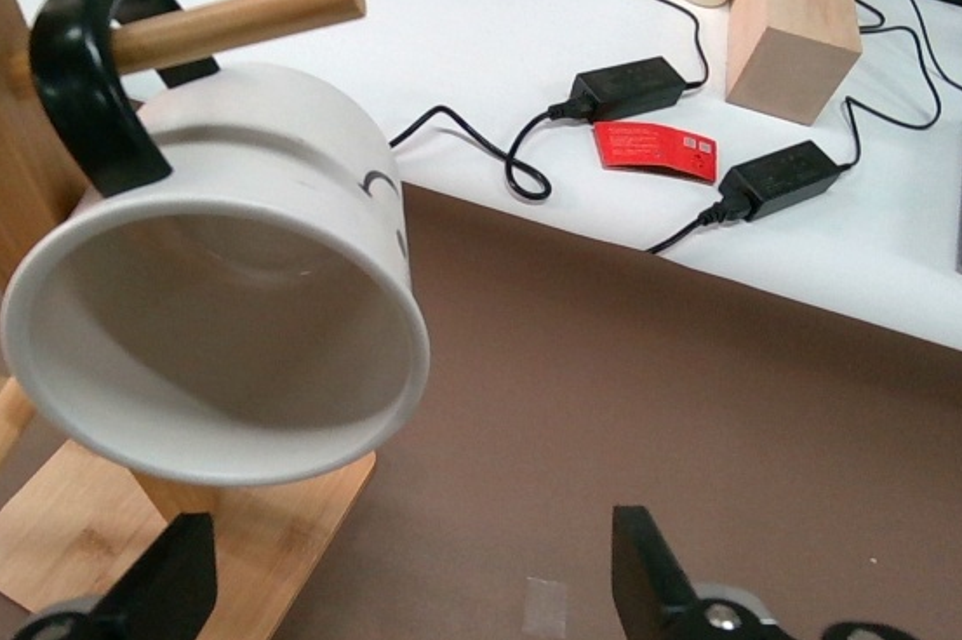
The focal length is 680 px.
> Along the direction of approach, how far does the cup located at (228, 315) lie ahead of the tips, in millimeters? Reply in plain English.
The axial distance from the jaws to the cup located at (228, 315) is 52 millimeters.
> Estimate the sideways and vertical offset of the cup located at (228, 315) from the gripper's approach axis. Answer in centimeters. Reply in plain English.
The in-plane displacement from the gripper axis to the cup located at (228, 315) amounts to 6.3 centimeters to the left and 4.3 centimeters up.
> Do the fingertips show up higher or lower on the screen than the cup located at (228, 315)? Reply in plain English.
The fingertips are lower in the photo.
